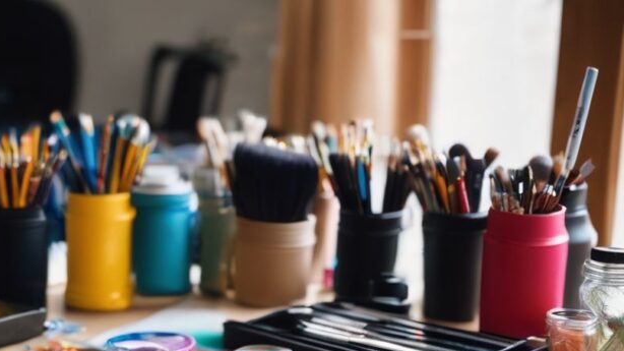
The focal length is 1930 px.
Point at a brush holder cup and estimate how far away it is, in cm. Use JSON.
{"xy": [522, 271], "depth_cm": 127.3}
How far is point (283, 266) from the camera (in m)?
1.378
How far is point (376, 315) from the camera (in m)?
1.305
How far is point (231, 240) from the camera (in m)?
1.416
